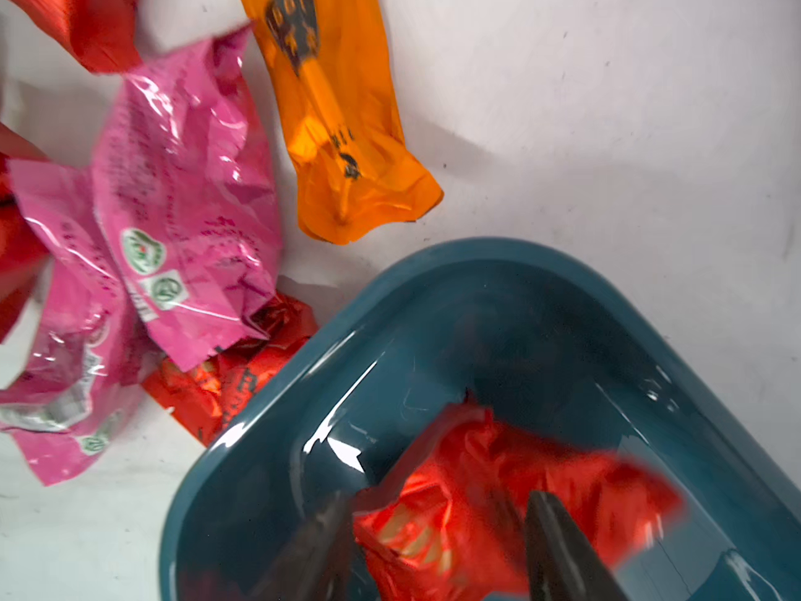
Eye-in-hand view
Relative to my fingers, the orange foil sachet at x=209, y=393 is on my left.
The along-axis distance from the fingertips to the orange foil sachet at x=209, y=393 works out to 6 centimetres.
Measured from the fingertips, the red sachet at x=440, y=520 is 1 centimetre away.
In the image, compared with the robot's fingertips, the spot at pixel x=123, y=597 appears lower.
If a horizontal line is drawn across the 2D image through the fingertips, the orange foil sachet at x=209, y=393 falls above it.
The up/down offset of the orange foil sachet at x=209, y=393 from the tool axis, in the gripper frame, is 2 centimetres down.
